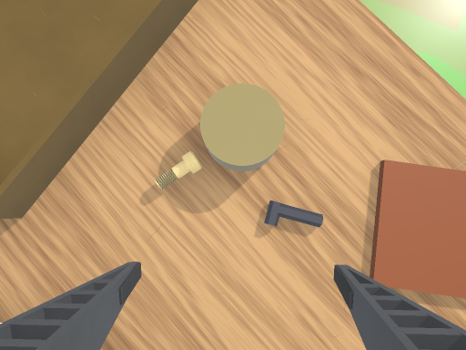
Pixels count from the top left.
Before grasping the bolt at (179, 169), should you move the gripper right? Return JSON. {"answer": false}
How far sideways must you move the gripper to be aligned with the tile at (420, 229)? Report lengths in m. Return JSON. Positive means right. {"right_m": 0.130}
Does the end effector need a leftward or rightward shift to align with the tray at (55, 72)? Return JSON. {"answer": "left"}
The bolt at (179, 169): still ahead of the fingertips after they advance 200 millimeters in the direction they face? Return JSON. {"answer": false}
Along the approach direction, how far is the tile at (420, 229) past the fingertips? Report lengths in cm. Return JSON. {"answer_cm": 10.6}
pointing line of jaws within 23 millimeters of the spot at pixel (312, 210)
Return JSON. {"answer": false}
